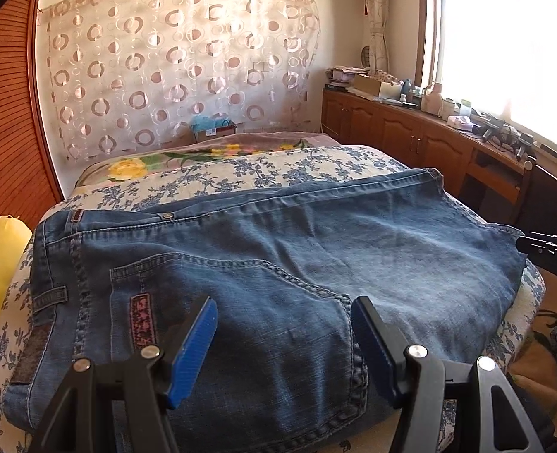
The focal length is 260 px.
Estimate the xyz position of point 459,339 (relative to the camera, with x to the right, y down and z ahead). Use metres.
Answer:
(0.119, 0.074, 0.124)

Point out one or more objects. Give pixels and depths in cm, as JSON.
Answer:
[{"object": "blue-flowered quilt", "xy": [321, 166], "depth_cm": 42.1}]

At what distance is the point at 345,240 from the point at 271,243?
72 mm

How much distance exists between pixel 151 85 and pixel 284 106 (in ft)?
3.681

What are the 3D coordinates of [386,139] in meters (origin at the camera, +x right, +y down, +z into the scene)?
(0.739, -0.605, 1.574)

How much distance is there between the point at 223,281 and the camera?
0.544 ft

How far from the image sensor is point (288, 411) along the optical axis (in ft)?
0.331

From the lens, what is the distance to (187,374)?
0.226ft

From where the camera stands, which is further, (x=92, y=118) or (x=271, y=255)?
(x=92, y=118)

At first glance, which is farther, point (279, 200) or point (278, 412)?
point (279, 200)

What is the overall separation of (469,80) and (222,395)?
210.3cm

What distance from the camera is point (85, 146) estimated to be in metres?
1.537

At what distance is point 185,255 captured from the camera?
0.587 feet

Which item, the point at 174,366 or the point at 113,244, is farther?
the point at 113,244

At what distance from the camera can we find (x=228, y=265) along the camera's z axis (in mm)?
189

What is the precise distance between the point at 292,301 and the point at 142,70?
2041 millimetres

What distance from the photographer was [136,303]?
0.483ft

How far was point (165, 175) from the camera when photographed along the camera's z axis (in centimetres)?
39.0
